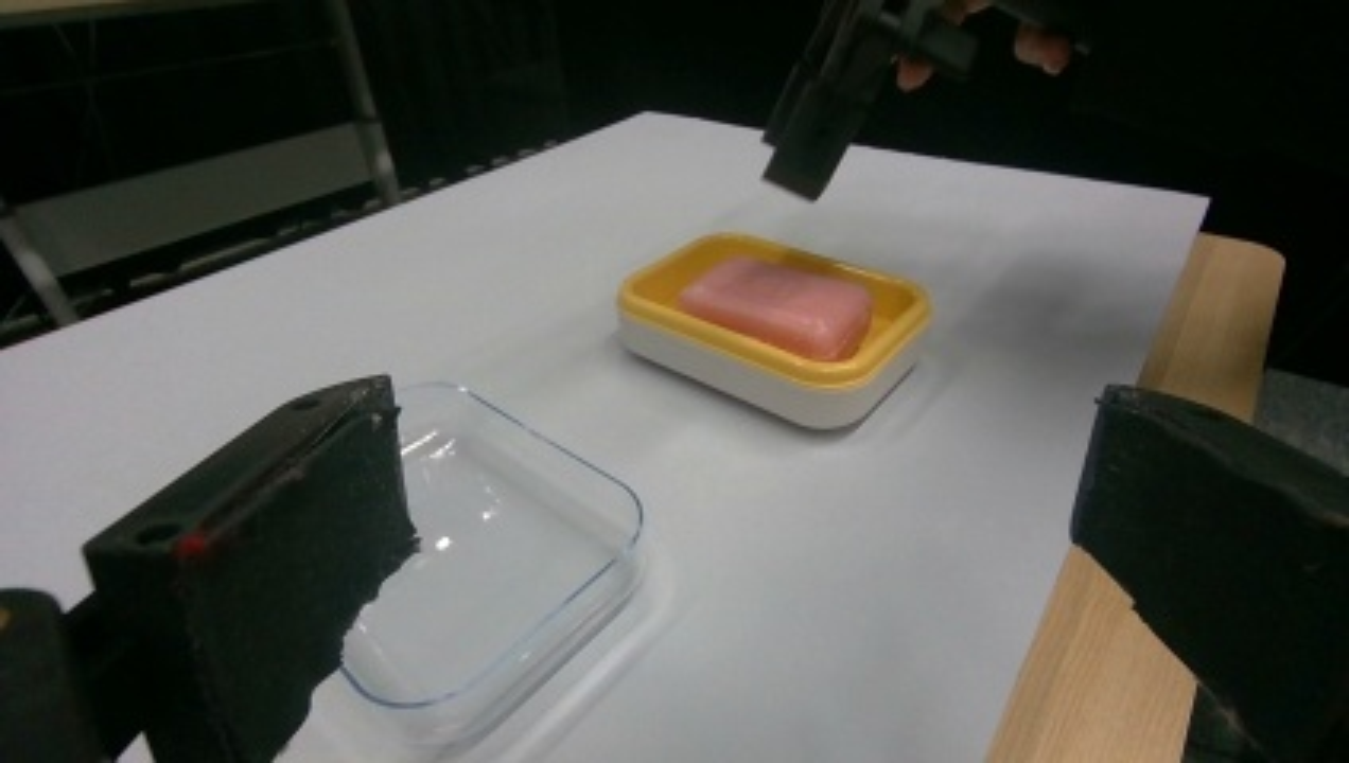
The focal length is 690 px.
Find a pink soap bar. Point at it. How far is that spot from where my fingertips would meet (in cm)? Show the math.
Where the fingertips would meet: at (733, 427), depth ≈ 11.4 cm
Pink soap bar: at (803, 309), depth ≈ 29.2 cm
Ahead = object depth − fingertip depth = 29.2 − 11.4 = 17.8 cm
Right of the fingertips ≈ 4.5 cm
Down from the fingertips ≈ -3.8 cm
Straight-line distance = √(ahead² + right² + down²) = √(17.8² + 4.5² + (-3.8)²) = 18.7 cm
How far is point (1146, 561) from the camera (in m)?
0.079
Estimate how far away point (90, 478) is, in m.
0.289
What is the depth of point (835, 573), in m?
0.230
